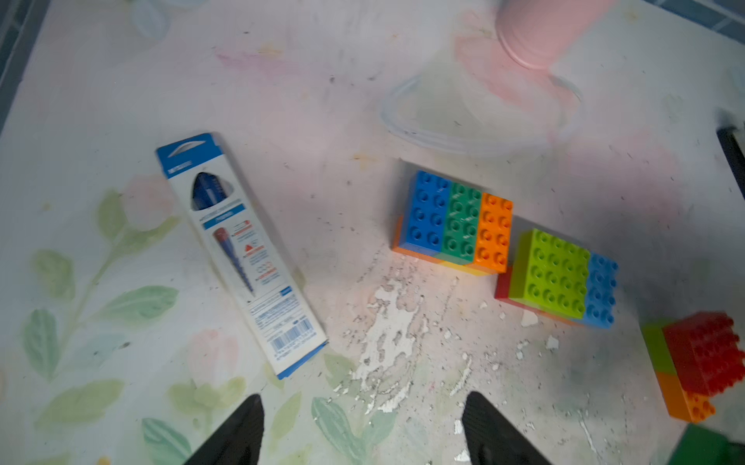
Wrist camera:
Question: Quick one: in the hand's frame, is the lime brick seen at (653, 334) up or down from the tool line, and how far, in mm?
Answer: Down: 128 millimeters

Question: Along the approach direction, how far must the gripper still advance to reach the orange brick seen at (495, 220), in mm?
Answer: About 165 millimeters

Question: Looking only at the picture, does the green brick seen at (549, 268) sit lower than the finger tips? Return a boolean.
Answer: False

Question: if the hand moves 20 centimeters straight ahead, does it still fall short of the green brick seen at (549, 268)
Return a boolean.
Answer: False

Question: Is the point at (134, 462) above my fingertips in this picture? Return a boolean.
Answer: False

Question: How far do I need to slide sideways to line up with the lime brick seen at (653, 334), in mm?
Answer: Right: 331 millimeters

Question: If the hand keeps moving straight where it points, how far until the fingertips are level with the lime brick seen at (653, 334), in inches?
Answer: About 6.4 inches

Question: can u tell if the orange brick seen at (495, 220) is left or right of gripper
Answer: Right

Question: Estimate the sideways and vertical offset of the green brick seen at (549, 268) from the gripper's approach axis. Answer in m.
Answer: Right: 0.174 meters, then down: 0.038 meters

